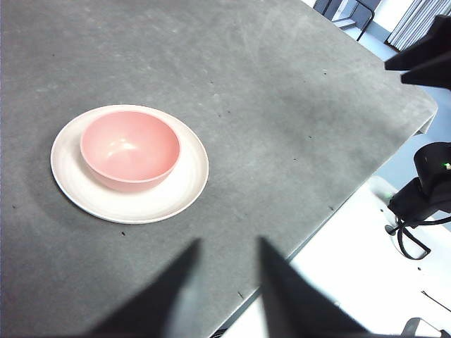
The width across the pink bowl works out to 12.4 centimeters.
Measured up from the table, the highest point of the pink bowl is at 3.8 centimeters.
